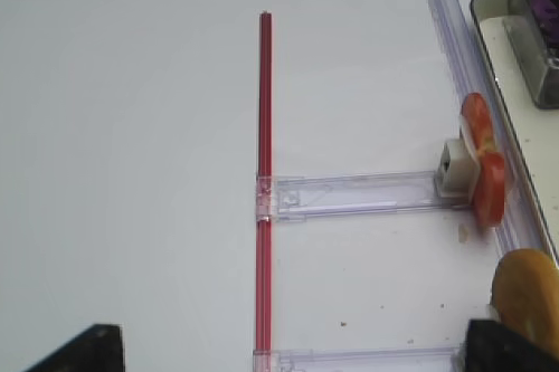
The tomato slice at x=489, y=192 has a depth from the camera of 33.8 centimetres.
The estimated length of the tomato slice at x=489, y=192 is 4.6 centimetres.
